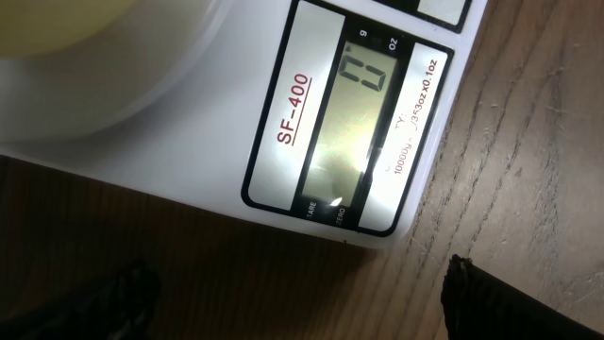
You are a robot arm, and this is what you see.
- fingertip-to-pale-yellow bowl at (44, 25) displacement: left by 6.4 cm, then up by 7.1 cm, then forward by 1.3 cm
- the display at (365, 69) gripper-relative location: right by 2.1 cm, then up by 5.8 cm, then forward by 3.3 cm
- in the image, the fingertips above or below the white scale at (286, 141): below
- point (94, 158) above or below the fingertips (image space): above
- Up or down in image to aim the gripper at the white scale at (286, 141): up
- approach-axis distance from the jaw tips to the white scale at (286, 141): 2.3 cm
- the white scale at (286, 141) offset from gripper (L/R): left by 0.5 cm
